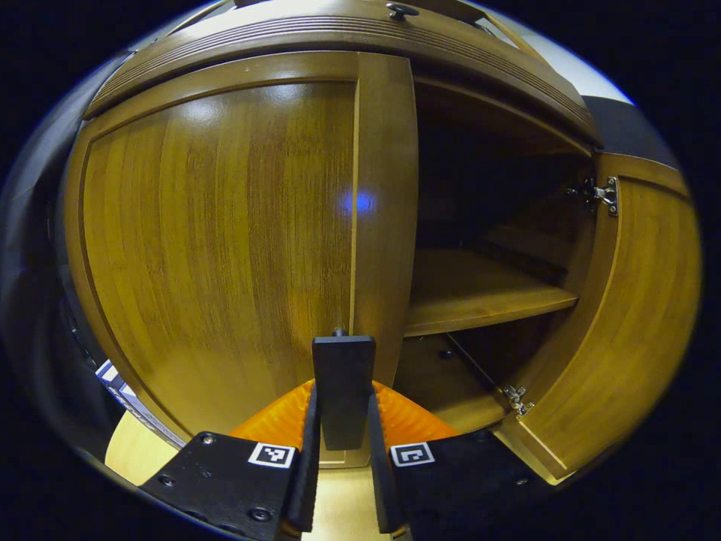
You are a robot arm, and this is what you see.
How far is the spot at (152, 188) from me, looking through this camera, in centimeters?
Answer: 9.5 centimeters
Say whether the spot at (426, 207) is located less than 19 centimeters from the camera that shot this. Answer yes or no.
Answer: No
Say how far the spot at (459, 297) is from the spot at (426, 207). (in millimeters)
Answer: 277 millimeters
